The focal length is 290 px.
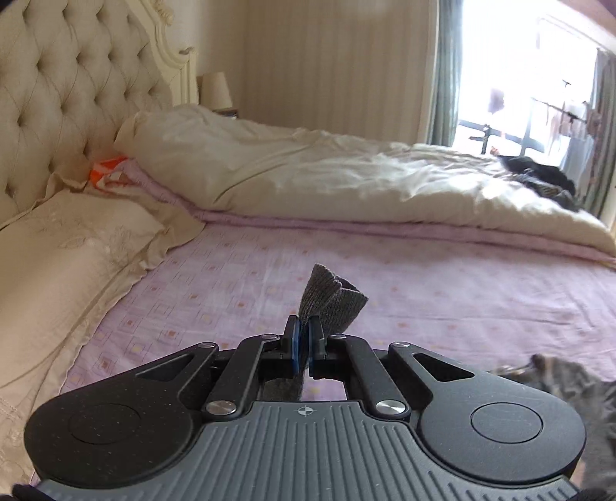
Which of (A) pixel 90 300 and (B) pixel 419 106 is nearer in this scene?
(A) pixel 90 300

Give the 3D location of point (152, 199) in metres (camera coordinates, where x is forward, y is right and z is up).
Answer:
(0.577, -0.346, 0.130)

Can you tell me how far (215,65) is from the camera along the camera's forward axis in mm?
1464

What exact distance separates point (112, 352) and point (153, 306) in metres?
0.103

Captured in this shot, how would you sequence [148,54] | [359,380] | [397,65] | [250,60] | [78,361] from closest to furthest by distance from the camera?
[359,380] < [78,361] < [148,54] < [397,65] < [250,60]

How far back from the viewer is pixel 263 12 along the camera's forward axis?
62.65 inches

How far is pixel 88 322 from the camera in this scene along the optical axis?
0.338 meters

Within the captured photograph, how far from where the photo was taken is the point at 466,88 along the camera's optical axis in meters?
1.800

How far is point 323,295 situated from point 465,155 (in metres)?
1.226

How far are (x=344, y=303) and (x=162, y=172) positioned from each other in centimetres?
59.3

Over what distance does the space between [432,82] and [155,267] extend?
6.368ft

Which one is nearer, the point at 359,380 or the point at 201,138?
the point at 359,380

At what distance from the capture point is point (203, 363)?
3.02 inches

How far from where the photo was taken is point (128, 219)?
18.85 inches

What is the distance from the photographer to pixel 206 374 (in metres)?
0.076

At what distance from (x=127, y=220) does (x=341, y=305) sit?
0.499 metres

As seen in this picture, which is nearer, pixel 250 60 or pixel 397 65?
pixel 397 65

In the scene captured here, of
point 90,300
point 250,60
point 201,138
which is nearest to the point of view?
point 90,300

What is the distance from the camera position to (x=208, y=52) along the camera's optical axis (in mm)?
1334

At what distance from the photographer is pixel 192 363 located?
76mm

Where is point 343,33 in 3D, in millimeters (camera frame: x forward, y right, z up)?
(1536, 273, 1561)

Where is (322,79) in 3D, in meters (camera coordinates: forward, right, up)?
(1.775, 0.129, 1.276)

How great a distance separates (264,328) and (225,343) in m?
0.057
